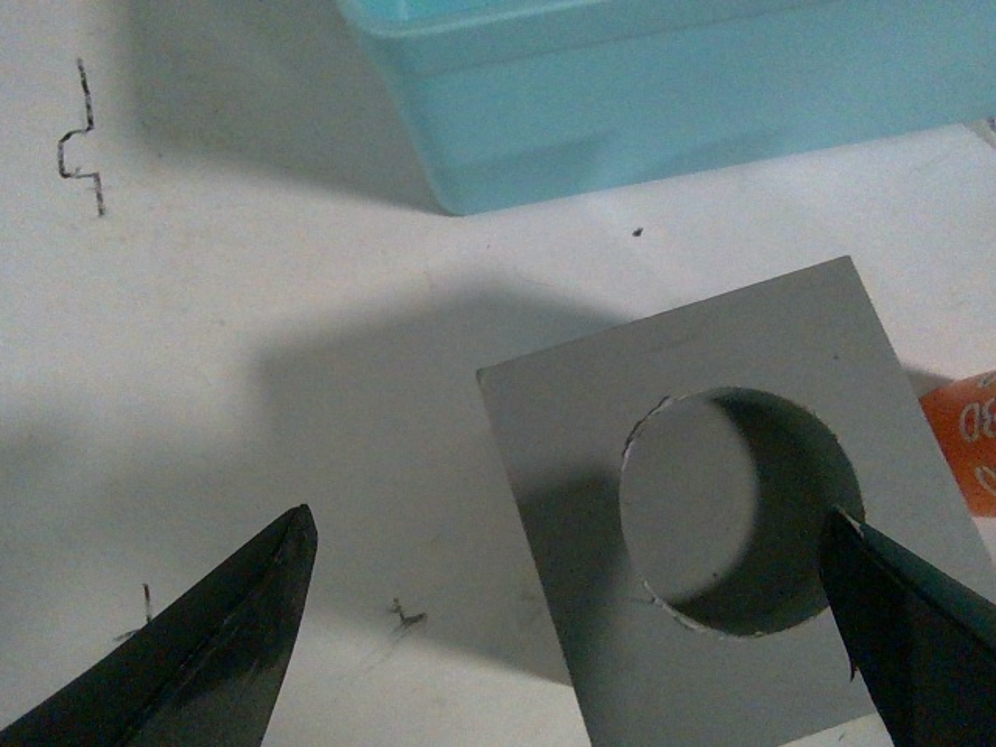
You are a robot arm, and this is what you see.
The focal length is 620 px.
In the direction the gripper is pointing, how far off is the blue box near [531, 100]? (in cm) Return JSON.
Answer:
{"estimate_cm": 9.7}
